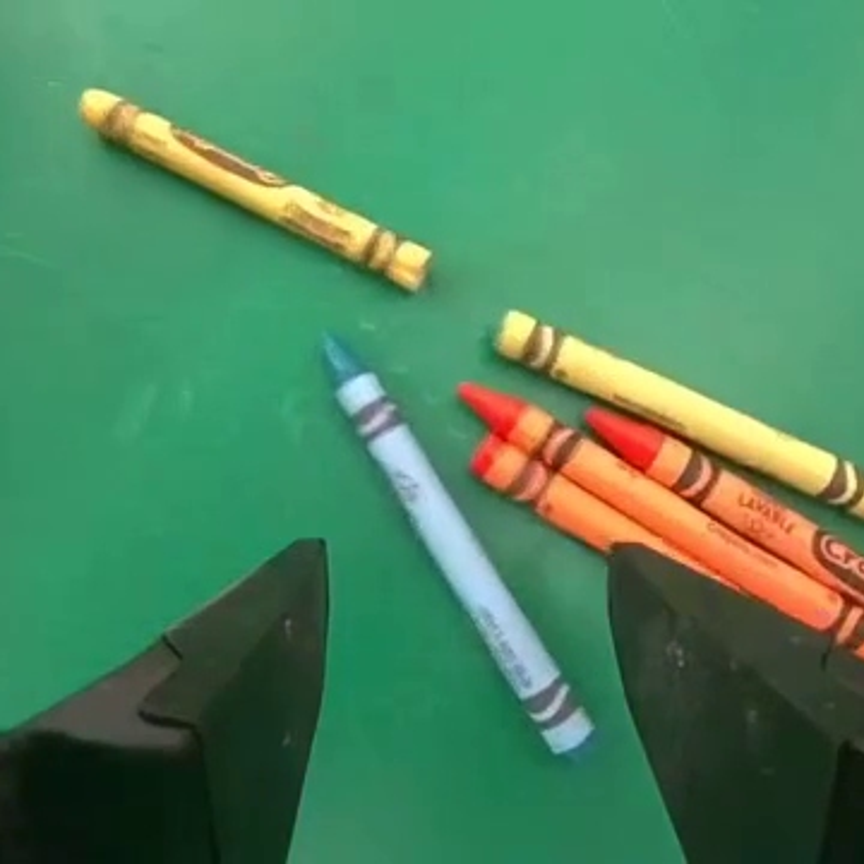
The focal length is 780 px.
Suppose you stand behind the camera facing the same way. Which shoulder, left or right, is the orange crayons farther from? Left
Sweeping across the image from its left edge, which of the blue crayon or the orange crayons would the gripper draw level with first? The blue crayon
